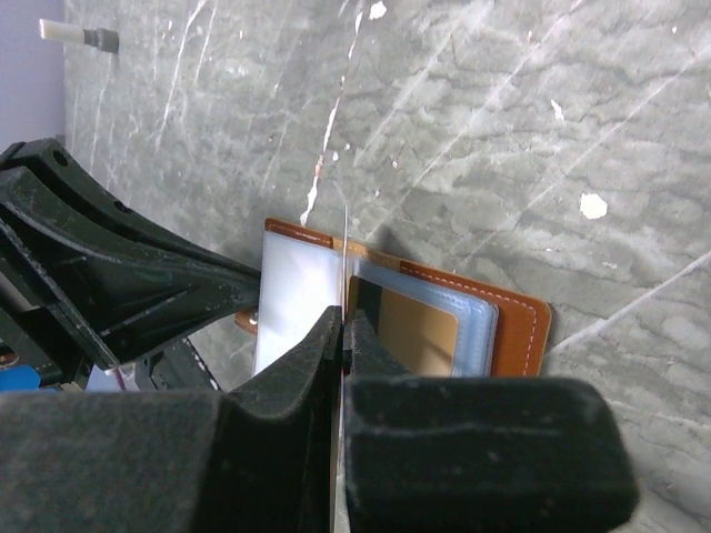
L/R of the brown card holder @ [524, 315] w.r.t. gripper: Right
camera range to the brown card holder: 5.5in
